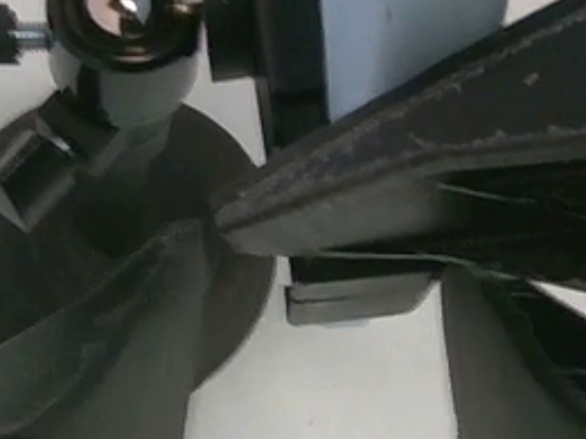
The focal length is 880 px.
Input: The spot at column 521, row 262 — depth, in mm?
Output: The spot at column 521, row 262 sits about 111 mm away.
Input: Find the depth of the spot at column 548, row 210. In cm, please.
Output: 10.5 cm.
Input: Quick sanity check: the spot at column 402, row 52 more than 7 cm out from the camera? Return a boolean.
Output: true
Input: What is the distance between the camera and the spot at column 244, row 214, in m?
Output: I'd estimate 0.113 m.
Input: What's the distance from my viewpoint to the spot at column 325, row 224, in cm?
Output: Maybe 10.9 cm.
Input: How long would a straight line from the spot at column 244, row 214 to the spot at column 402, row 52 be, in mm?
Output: 34 mm or so.
